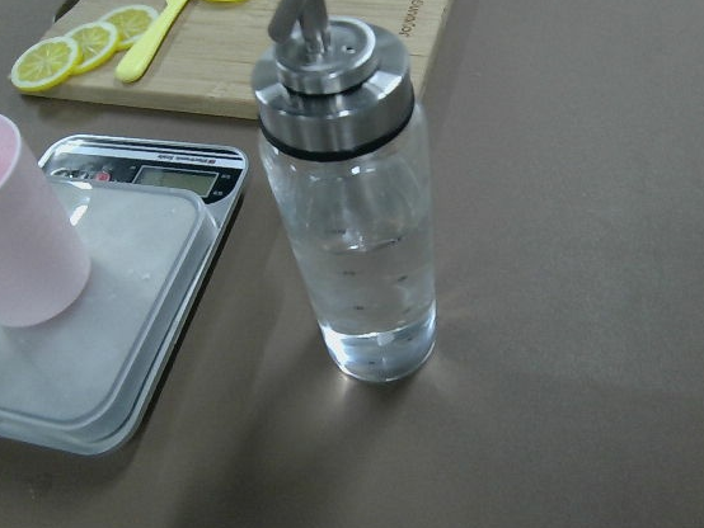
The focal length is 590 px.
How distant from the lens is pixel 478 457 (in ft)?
0.88

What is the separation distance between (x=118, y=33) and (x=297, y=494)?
385mm

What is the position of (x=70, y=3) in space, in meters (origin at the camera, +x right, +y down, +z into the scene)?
(-0.254, -0.236, 0.538)

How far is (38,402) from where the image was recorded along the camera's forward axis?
26.9cm

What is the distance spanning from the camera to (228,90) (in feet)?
1.39

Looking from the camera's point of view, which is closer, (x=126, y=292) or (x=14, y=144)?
(x=14, y=144)

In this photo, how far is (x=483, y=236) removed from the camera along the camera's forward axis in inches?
13.36

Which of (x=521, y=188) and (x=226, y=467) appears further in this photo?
(x=521, y=188)

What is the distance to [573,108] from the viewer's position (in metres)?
0.39

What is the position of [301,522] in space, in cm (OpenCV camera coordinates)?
(-2.2, 11.5, 25.9)

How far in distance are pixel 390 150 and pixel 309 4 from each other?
1.91 inches

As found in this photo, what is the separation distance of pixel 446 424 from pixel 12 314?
211 mm

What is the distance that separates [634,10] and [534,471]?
14.35 inches

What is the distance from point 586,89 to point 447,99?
0.09 m

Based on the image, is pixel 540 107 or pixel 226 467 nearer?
pixel 226 467

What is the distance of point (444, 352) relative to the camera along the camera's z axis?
30.0 centimetres

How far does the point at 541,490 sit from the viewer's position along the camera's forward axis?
25.6 cm

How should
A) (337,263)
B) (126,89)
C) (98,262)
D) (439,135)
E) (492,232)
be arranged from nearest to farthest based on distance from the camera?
1. (337,263)
2. (98,262)
3. (492,232)
4. (439,135)
5. (126,89)

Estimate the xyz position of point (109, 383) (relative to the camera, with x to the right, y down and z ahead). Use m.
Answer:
(-0.112, 0.056, 0.272)

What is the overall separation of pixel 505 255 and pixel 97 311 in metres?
0.22

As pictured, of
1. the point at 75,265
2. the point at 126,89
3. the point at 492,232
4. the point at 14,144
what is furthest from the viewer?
the point at 126,89

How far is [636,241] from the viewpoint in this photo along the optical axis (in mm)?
326

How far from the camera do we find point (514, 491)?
0.842ft
